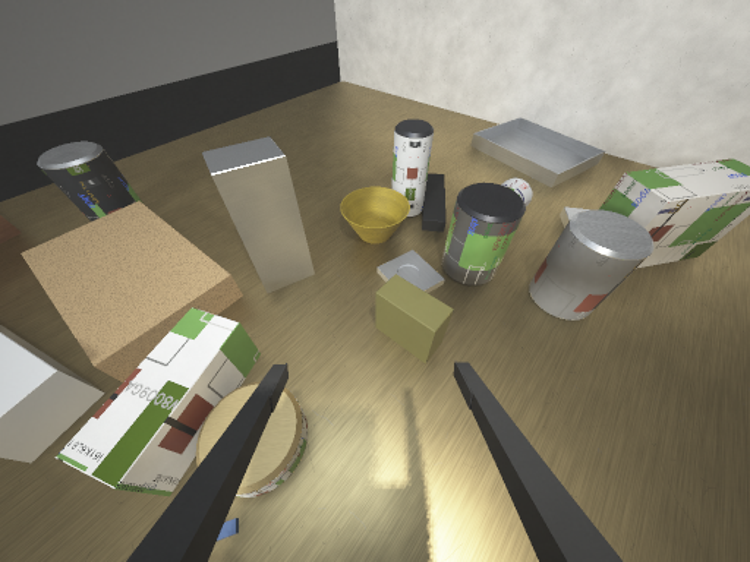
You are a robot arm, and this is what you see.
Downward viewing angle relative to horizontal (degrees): 50 degrees
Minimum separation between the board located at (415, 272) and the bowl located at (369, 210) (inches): 1.4 in
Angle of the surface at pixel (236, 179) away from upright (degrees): 0 degrees
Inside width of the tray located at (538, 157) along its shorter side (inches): 5.9 in
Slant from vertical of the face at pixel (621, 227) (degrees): 90 degrees
